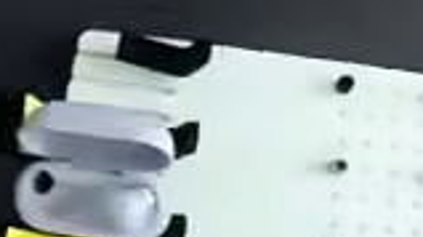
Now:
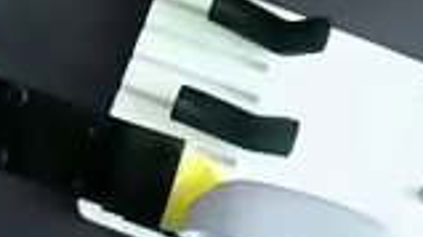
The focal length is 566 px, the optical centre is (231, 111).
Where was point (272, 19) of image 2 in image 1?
[168, 49]
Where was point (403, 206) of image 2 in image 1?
[312, 180]
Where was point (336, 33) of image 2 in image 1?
[219, 48]
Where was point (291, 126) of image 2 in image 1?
[193, 128]
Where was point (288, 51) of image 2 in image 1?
[186, 72]
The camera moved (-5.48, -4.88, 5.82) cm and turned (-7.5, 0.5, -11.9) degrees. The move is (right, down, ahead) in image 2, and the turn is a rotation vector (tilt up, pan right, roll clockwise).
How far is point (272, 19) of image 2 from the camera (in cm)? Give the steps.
In image 1: (168, 49)
Lens distortion: small
Without the rotation = (168, 49) rotated by (7.5, -0.5, 11.9) degrees = (184, -40)
Disparity in x = 184 - 272 = -88 px
Pixels from centre = 184 - 231 = -47 px
Depth = (focal length · move right - pixels from centre · move ahead) / disparity = (566 · (-5.48) - (-47) · 5.82) / (-88) = (-3101.68 - (-273.54)) / (-88) = -2828.14 / (-88) = 32.1 cm
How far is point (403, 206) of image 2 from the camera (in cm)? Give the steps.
In image 1: (312, 180)
Lens distortion: too large to triangulate
Estimated depth ≈ 32.6 cm
